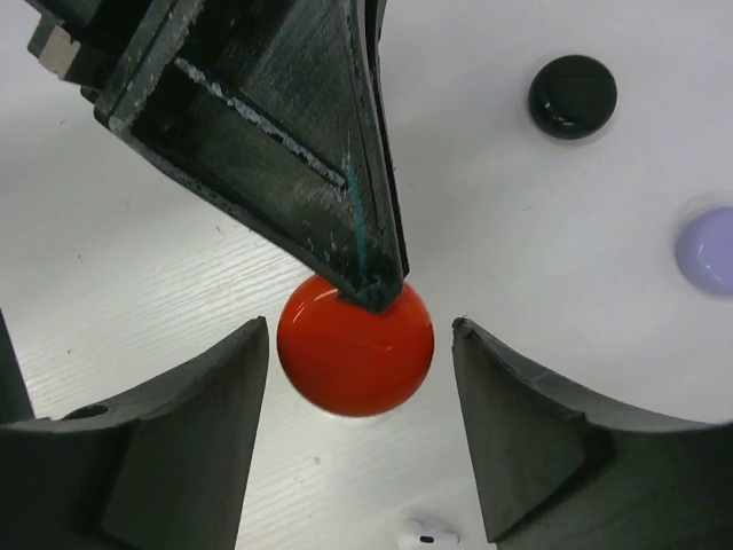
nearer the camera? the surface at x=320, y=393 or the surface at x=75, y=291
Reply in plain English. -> The surface at x=320, y=393 is nearer the lens.
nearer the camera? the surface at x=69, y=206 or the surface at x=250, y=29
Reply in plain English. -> The surface at x=250, y=29 is nearer the lens.
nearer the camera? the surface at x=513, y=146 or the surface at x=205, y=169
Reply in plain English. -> The surface at x=205, y=169 is nearer the lens.
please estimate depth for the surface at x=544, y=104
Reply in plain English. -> About 25.6 cm from the camera.
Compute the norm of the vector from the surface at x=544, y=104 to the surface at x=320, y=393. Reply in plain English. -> The distance is about 21.5 cm.
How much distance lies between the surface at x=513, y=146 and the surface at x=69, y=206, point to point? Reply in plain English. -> That's roughly 28.1 cm.
